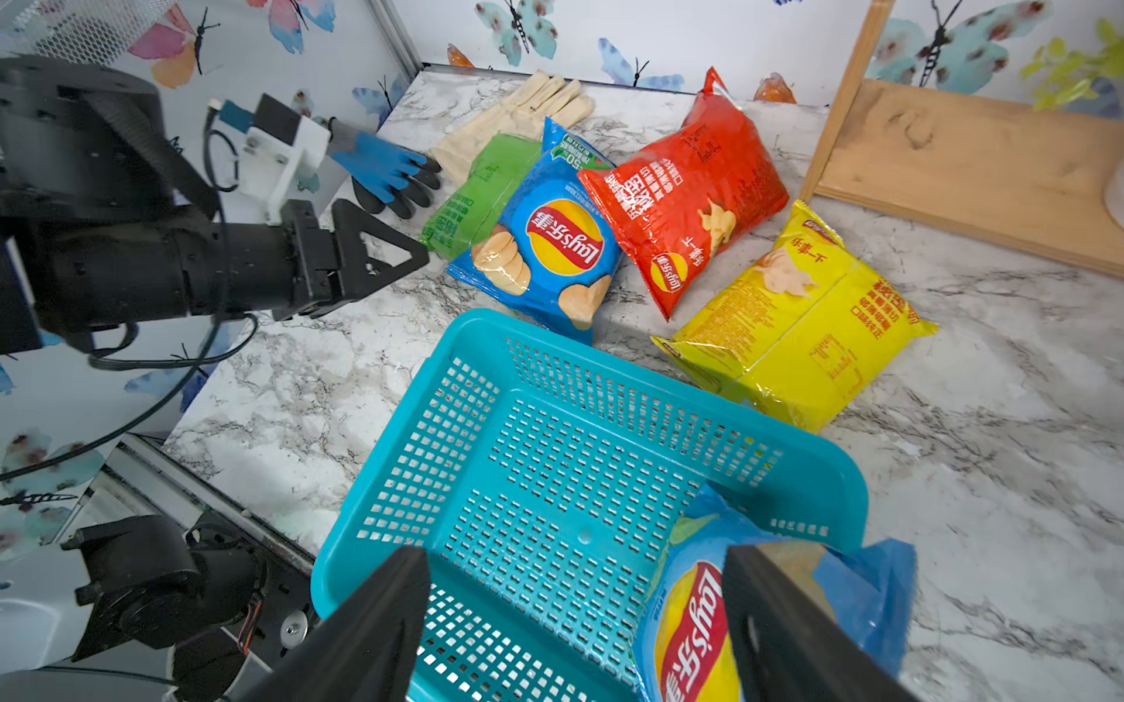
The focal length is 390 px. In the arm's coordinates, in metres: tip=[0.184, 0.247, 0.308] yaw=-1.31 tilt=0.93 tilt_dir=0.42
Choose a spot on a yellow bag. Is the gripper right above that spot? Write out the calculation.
Yellow bag: at (798, 334)
Spot straight below the gripper: (632, 559)
Offset right in the image ~ 0.156 m
Offset up in the image ~ 0.165 m
Image right, in the arm's axes = (cos(yaw), sin(yaw)) = (cos(-1.31), sin(-1.31)) = (0.258, -0.966)
Image up, in the arm's axes = (-sin(yaw), cos(yaw)) = (0.966, 0.258)
Move = offset right * image right + offset up * image up = 0.156 * (0.258, -0.966) + 0.165 * (0.966, 0.258) = (0.200, -0.108) m
Goal = tip + move = (0.184, 0.247) + (0.200, -0.108) = (0.384, 0.139) m
Length of the move = sqrt(0.200**2 + (-0.108)**2) = 0.227 m
Lined up (within 0.02 m)? 0.227 >= 0.02, so no
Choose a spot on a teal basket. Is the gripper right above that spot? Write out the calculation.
Teal basket: at (544, 457)
Spot straight below the gripper: (632, 559)
Offset right in the image ~ -0.085 m
Offset up in the image ~ 0.088 m
Image right, in the arm's axes = (cos(yaw), sin(yaw)) = (cos(-1.31), sin(-1.31)) = (0.258, -0.966)
Image up, in the arm's axes = (-sin(yaw), cos(yaw)) = (0.966, 0.258)
Move = offset right * image right + offset up * image up = -0.085 * (0.258, -0.966) + 0.088 * (0.966, 0.258) = (0.063, 0.105) m
Goal = tip + move = (0.184, 0.247) + (0.063, 0.105) = (0.247, 0.352) m
Length of the move = sqrt(0.063**2 + 0.105**2) = 0.122 m
Lined up (within 0.02 m)? 0.122 >= 0.02, so no
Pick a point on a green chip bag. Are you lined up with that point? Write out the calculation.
Green chip bag: at (466, 217)
Spot straight below the gripper: (632, 559)
Offset right in the image ~ -0.170 m
Offset up in the image ~ 0.337 m
Image right, in the arm's axes = (cos(yaw), sin(yaw)) = (cos(-1.31), sin(-1.31)) = (0.258, -0.966)
Image up, in the arm's axes = (-sin(yaw), cos(yaw)) = (0.966, 0.258)
Move = offset right * image right + offset up * image up = -0.170 * (0.258, -0.966) + 0.337 * (0.966, 0.258) = (0.282, 0.251) m
Goal = tip + move = (0.184, 0.247) + (0.282, 0.251) = (0.466, 0.498) m
Length of the move = sqrt(0.282**2 + 0.251**2) = 0.378 m
Lined up (within 0.02 m)? 0.378 >= 0.02, so no
